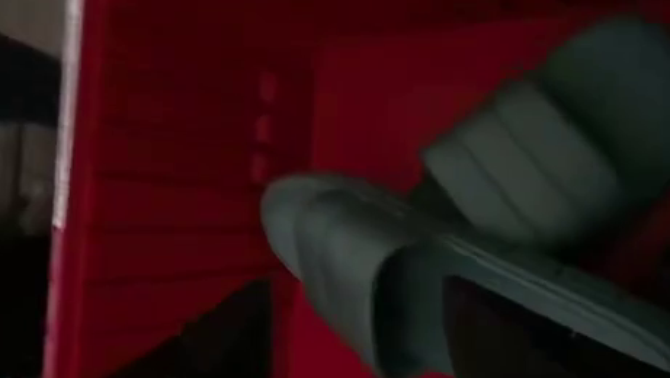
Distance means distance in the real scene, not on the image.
Pixel column 295, row 332 and pixel column 441, row 102 sit about 0.222 m from each other.
Between pixel column 441, row 102 and pixel column 532, row 102, the one that lies farther from the camera is pixel column 441, row 102.
Of pixel column 436, row 335 and pixel column 231, row 47, the one with the larger depth is pixel column 231, row 47.
Between pixel column 548, row 54 and pixel column 295, row 332, the one more in the foreground is pixel column 548, row 54.
The depth of pixel column 369, row 140 is 0.367 m.
distance from pixel column 369, row 140 to pixel column 548, row 54 is roughly 0.133 m
The Euclidean distance from pixel column 532, row 102 to pixel column 436, row 335 measures 0.137 m.
